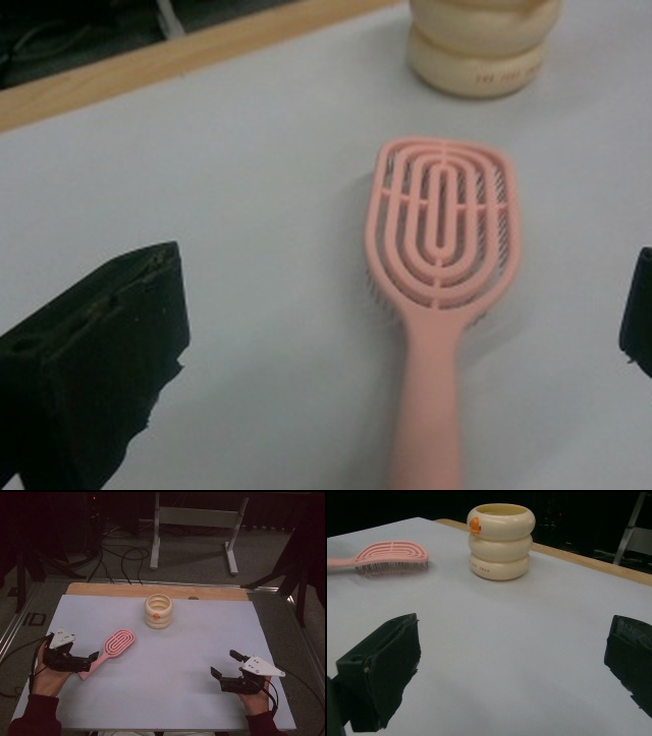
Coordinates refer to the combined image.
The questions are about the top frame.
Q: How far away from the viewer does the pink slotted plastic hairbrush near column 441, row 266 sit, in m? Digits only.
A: 0.196
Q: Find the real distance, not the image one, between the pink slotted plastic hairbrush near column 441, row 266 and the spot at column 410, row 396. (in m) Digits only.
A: 0.059
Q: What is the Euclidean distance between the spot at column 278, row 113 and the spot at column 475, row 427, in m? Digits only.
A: 0.237
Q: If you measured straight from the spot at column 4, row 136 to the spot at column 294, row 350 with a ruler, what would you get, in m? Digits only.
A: 0.269
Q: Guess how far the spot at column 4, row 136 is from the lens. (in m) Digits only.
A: 0.325
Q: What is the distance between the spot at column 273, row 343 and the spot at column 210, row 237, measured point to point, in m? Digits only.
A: 0.077
